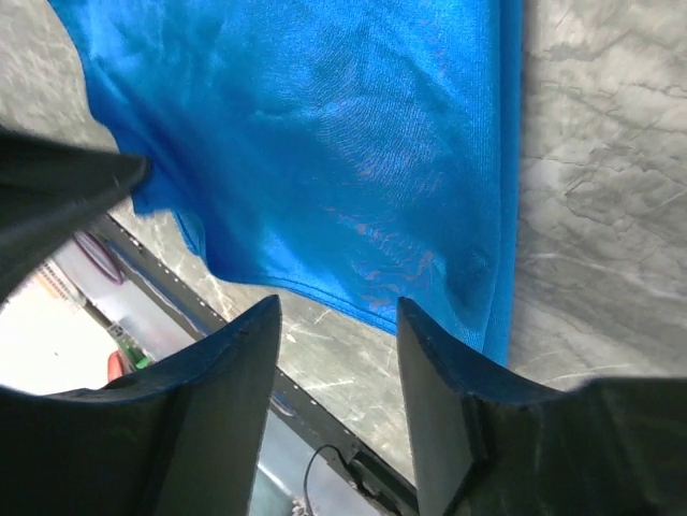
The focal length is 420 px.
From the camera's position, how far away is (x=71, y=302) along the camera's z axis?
1004 millimetres

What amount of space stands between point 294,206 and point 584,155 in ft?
0.419

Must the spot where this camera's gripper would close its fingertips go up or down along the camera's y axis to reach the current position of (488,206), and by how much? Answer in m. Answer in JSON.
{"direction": "up", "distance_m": 0.033}

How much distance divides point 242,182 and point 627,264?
0.562 feet

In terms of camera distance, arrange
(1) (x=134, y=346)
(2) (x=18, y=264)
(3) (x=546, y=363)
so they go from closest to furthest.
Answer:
(3) (x=546, y=363) → (2) (x=18, y=264) → (1) (x=134, y=346)

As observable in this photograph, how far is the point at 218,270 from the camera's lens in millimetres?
276

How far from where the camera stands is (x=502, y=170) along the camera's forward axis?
0.121 m

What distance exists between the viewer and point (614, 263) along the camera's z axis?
121 mm

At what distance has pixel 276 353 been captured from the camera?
14.1 centimetres

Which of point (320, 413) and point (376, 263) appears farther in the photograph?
point (320, 413)

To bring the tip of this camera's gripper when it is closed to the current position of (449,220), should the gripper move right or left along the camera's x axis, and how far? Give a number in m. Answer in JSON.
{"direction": "right", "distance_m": 0.039}

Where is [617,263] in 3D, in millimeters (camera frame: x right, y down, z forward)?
(77, 2, 121)

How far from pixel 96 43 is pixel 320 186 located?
6.23 inches

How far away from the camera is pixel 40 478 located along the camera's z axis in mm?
42

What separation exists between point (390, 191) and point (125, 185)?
0.124 metres

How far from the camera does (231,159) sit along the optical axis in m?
0.211

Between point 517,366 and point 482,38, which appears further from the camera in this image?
point 517,366

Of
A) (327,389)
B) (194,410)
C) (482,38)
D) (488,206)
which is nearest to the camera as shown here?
(194,410)

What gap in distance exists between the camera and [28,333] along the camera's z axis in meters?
2.217

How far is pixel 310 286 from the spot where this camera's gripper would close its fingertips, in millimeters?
85

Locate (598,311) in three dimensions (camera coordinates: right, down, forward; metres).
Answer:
(0.079, 0.018, 0.134)

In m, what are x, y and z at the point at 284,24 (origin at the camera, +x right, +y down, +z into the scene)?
(-0.023, -0.079, 0.143)

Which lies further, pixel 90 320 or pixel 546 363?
pixel 90 320

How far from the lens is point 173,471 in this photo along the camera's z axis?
64 millimetres

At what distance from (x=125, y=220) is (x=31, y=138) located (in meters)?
0.239

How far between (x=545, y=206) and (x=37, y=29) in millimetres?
337

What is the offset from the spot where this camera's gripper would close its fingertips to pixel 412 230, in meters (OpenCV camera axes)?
(0.029, -0.028, 0.013)
